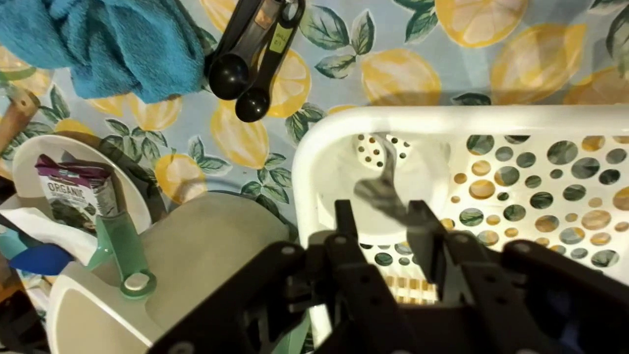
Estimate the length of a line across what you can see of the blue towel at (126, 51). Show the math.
True size ~ 17.5 cm
Edge pixels: (11, 51), (202, 51)
Size in pixels = 202 - 11 = 191 px
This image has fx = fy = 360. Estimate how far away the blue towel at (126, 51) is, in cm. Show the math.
Depth = focal length * true size / size in pixels = 360 * 17.5 / 191 = 33.0 cm
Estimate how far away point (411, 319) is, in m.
0.090
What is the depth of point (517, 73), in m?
0.323
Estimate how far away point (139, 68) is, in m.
0.360
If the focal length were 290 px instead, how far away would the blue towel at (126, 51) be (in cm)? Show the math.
Depth = focal length * true size / size in pixels = 290 * 17.5 / 191 = 26.6 cm
